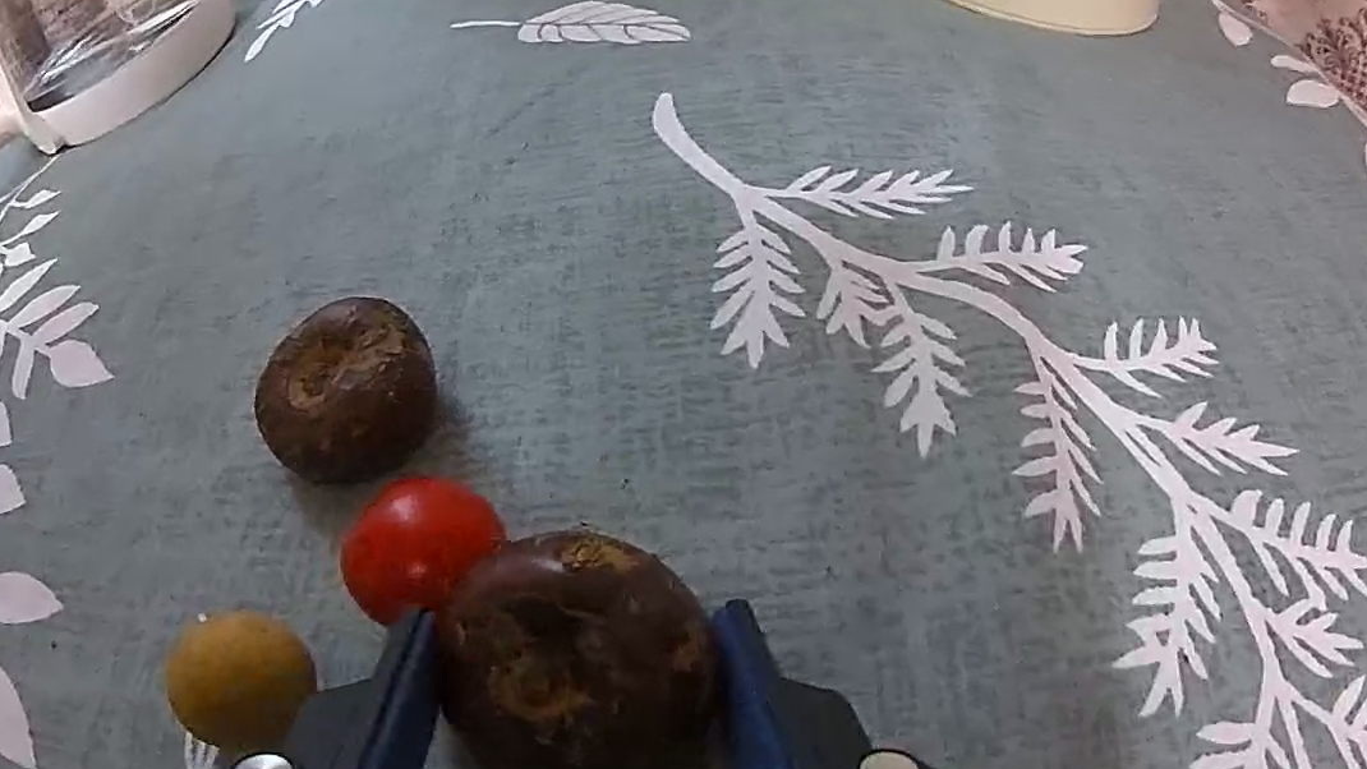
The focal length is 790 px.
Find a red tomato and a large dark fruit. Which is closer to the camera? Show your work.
Red tomato: at (423, 534), depth ≈ 13.0 cm
Large dark fruit: at (344, 395), depth ≈ 15.7 cm
Compare the depths: 13.0 < 15.7
Closer to the camera: red tomato
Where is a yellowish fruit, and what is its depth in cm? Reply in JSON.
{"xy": [238, 672], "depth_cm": 12.2}
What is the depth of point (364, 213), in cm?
23.1
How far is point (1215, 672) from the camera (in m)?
0.099
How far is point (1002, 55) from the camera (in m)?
0.225
